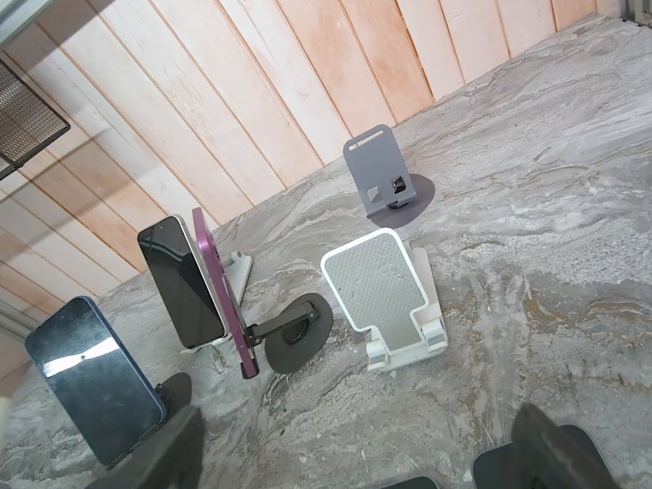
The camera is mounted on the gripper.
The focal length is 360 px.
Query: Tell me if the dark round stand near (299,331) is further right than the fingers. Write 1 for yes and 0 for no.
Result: 0
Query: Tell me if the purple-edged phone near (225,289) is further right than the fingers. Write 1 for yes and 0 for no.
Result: 0
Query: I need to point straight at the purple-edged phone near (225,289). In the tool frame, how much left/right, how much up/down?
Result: left 10 cm; down 9 cm
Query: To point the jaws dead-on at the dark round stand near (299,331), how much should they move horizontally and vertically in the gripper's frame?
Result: left 6 cm; down 17 cm
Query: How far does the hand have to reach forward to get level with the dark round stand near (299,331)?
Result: 22 cm
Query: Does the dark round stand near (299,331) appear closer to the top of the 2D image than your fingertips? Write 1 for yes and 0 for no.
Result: 1
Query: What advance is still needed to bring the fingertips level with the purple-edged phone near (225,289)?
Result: 18 cm
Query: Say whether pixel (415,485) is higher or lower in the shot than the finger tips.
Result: lower
